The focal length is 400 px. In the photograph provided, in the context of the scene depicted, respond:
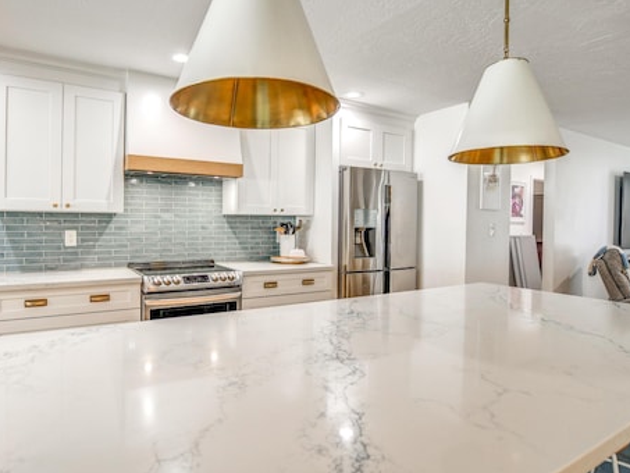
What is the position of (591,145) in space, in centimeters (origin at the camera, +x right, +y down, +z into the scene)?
(340, -114, 520)

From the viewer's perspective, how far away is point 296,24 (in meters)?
0.83

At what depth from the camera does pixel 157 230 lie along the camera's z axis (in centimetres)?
315

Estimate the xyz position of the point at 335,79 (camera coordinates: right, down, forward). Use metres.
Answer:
(0.15, -1.18, 2.96)

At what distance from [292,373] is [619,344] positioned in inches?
41.1

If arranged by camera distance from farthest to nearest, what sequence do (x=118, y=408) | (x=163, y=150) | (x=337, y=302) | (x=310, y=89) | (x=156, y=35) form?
(x=163, y=150) > (x=156, y=35) > (x=337, y=302) > (x=310, y=89) > (x=118, y=408)

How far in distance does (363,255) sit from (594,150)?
3716 millimetres

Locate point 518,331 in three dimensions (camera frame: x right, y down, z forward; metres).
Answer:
(0.67, 0.32, 1.42)

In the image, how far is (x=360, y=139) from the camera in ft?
12.1

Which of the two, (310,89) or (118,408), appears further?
(310,89)

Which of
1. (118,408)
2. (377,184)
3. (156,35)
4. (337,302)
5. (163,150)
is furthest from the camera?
(377,184)

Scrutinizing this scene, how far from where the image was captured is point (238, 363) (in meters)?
1.03

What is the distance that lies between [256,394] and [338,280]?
8.79ft

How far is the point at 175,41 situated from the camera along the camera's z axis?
7.39 ft

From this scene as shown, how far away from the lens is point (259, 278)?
9.95 feet

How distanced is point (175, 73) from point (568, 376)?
2812 mm

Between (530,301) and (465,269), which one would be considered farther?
(465,269)

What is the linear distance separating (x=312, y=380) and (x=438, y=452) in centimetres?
33

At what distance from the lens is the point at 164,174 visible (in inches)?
118

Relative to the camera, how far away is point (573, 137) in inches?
193

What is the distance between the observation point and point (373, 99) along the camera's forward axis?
11.4ft

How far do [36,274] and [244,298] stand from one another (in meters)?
1.43

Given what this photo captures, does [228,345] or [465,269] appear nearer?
[228,345]
